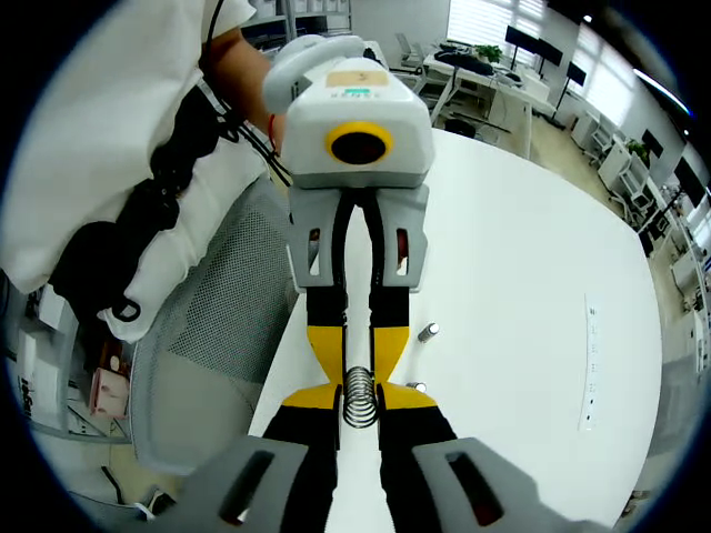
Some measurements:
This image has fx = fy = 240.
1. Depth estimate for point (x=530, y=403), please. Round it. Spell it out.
ten inches
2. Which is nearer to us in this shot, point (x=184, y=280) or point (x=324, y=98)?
point (x=324, y=98)
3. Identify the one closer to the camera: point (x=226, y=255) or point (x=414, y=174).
point (x=414, y=174)
